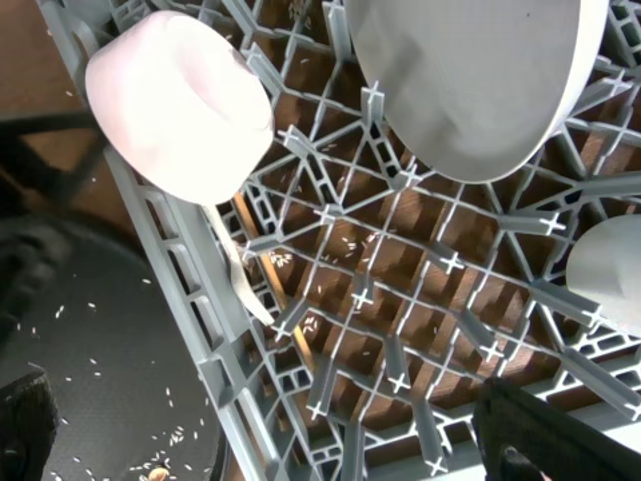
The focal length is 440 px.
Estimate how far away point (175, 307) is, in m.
0.28
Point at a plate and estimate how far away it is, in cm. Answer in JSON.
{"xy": [477, 80], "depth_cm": 22.6}
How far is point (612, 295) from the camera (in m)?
0.24
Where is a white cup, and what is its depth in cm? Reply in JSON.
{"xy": [637, 273], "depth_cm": 22.2}
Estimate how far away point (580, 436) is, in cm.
6.7
